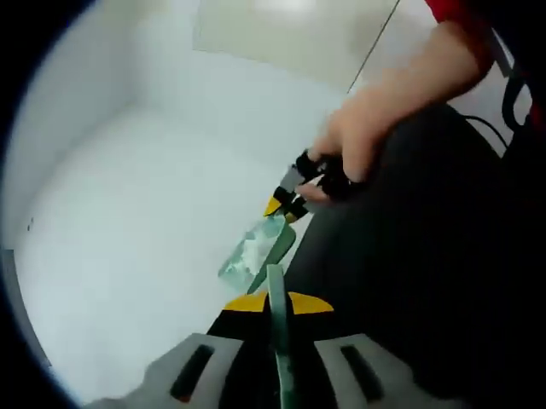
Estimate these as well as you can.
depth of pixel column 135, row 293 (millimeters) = 469
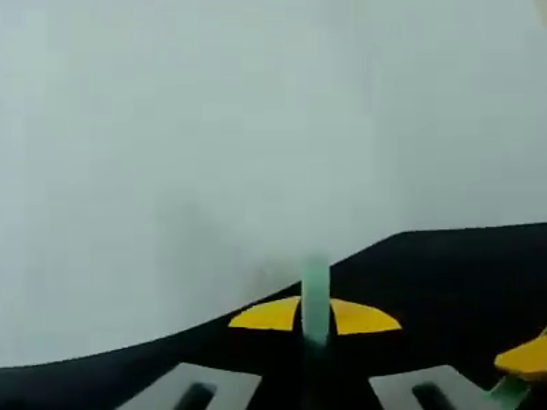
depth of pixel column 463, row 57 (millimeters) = 398
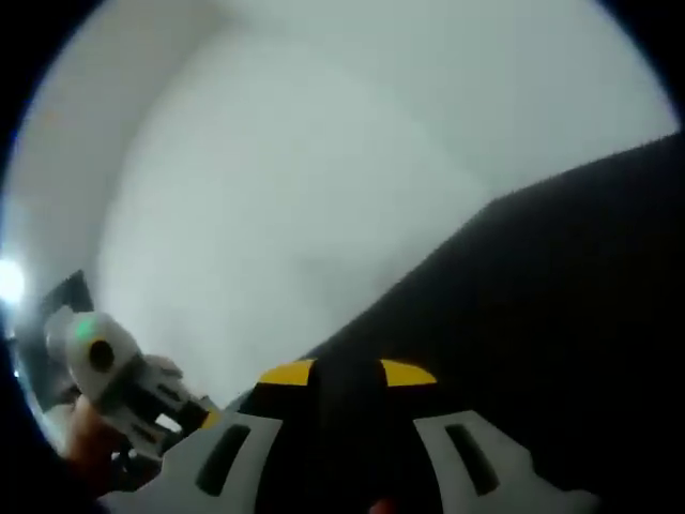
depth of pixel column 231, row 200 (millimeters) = 687
